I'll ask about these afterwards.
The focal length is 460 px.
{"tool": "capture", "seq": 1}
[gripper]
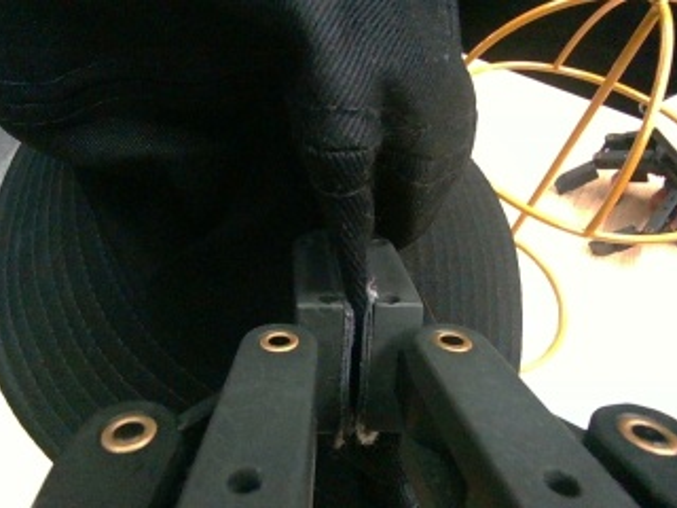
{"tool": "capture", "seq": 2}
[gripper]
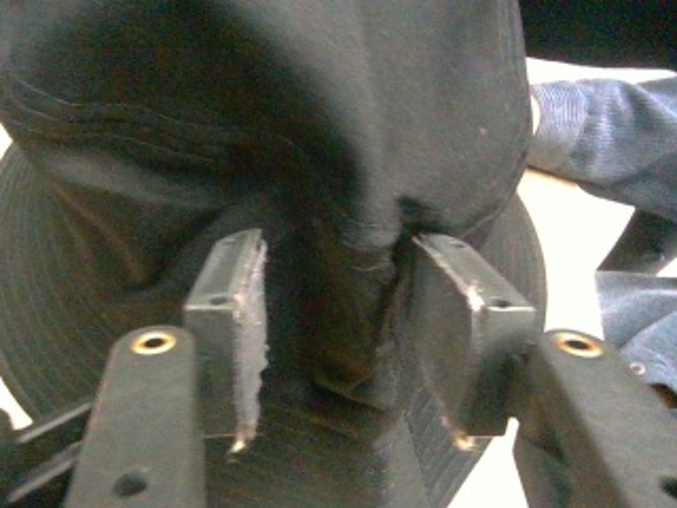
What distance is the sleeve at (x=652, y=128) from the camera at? 42.3 cm.
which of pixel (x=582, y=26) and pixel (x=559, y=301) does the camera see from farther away Pixel (x=582, y=26).
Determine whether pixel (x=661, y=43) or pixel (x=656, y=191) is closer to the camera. Pixel (x=656, y=191).
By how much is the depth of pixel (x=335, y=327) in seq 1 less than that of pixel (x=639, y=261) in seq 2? 52.7 cm.
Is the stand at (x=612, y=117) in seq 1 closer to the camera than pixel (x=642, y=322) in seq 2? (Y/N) N.
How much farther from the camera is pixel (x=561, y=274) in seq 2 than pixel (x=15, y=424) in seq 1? 10.8 cm.
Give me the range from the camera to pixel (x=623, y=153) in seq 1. 47.0 cm.
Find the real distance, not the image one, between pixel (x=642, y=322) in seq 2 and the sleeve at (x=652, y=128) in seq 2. 17.2 cm.
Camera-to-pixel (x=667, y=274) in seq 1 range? 46.0 cm.
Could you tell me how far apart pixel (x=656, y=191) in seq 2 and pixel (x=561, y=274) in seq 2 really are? 13.5 cm.
